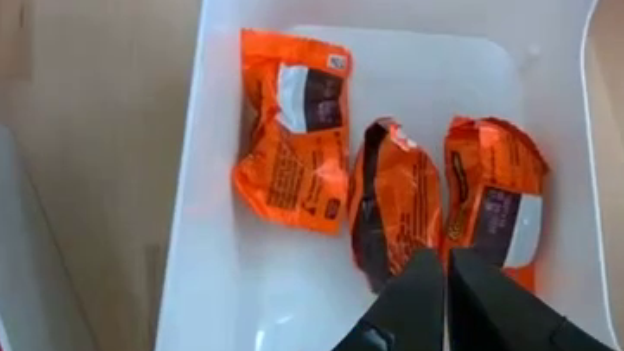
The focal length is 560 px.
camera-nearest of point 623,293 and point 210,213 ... point 210,213
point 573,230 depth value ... 0.20 metres
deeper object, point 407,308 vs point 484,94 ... point 484,94
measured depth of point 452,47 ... 0.26 metres
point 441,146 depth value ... 0.25 metres
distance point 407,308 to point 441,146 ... 0.18 metres
